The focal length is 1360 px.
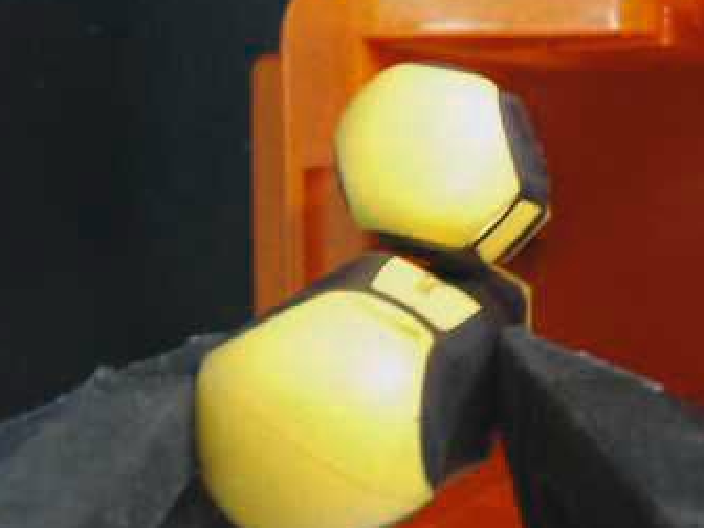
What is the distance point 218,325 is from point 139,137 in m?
0.072

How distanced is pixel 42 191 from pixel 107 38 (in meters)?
0.051

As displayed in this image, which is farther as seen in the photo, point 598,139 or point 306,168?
point 598,139

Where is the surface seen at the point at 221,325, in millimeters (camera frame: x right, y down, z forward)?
(-43, 20, 444)

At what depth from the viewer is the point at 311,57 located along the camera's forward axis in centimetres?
20.9

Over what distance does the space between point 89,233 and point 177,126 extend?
0.050m

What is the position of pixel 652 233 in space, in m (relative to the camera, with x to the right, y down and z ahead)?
(0.078, -0.008, 0.355)

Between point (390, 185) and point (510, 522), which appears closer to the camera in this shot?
point (390, 185)

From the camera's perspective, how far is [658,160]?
35.1 cm

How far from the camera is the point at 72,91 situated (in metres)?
0.379

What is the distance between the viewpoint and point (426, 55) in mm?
229

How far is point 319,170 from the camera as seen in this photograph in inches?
8.39

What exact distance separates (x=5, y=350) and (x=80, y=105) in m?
0.072

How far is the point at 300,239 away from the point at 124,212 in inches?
7.77

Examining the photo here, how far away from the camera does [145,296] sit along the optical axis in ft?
1.350

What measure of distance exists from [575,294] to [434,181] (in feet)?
0.621

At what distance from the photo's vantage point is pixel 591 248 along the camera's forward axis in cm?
36.0

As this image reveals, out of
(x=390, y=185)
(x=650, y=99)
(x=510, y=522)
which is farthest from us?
(x=650, y=99)

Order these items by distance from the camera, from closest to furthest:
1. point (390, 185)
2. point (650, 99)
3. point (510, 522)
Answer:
point (390, 185) → point (510, 522) → point (650, 99)

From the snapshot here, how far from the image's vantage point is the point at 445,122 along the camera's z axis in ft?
0.597

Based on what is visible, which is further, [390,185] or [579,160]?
[579,160]

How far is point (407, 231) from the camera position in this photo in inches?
7.21

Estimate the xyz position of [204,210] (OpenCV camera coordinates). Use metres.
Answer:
(-0.047, -0.017, 0.433)
